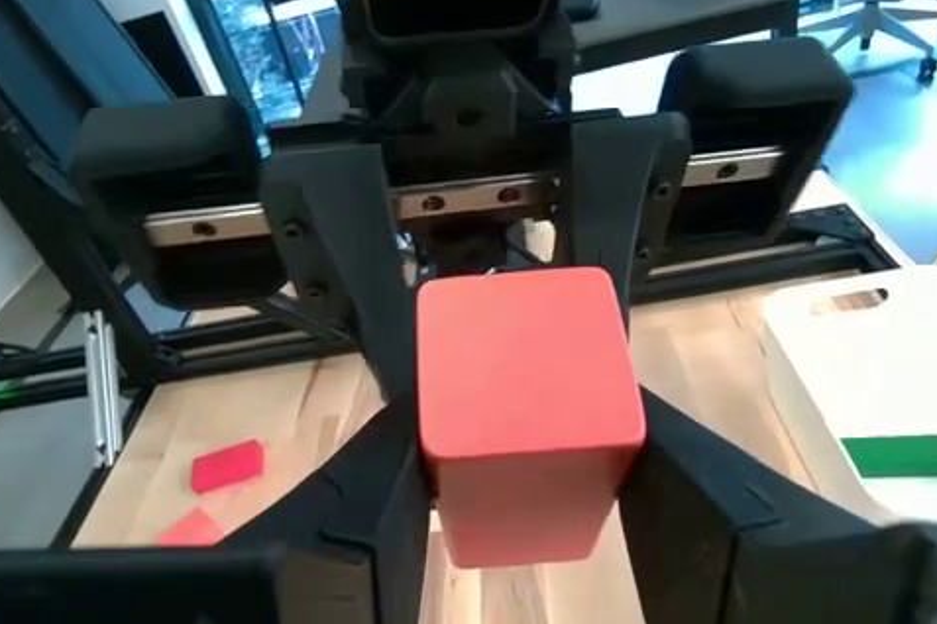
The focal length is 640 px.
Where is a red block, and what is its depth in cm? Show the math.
Location: (529, 393)
Edges: (422, 425), (641, 408)
Apparent size = √((641 - 422)² + (425 - 408)²) = 220 px
Real size ≈ 3.0 cm
Distance = focal length × real size / apparent size = 640 × 3.0 / 220 = 8.7 cm
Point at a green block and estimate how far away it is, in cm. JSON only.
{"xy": [936, 454], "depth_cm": 42.0}
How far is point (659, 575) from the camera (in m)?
0.079
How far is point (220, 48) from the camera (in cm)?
355.1
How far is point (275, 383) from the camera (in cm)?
66.2
